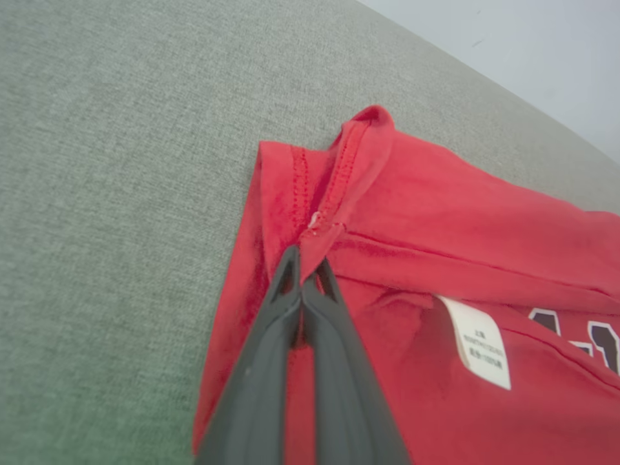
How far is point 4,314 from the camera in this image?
0.082 metres

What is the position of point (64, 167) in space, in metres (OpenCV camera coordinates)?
(-0.084, -0.022, 0.104)

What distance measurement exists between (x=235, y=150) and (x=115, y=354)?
0.292 ft

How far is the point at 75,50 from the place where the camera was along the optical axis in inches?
5.07

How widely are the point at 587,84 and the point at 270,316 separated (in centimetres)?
76.8

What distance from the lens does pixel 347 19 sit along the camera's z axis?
267mm

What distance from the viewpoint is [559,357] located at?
14.9 centimetres

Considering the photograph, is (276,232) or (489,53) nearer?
(276,232)

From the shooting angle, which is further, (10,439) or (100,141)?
(100,141)

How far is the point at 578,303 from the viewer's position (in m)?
0.174

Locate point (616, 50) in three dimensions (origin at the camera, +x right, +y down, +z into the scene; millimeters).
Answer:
(515, -307, 524)

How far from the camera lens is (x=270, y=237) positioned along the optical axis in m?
0.118

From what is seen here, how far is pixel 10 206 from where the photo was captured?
0.303ft

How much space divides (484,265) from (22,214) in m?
0.187

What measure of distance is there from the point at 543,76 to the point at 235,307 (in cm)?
71.1

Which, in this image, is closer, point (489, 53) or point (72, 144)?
point (72, 144)

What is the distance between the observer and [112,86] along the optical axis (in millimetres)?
127
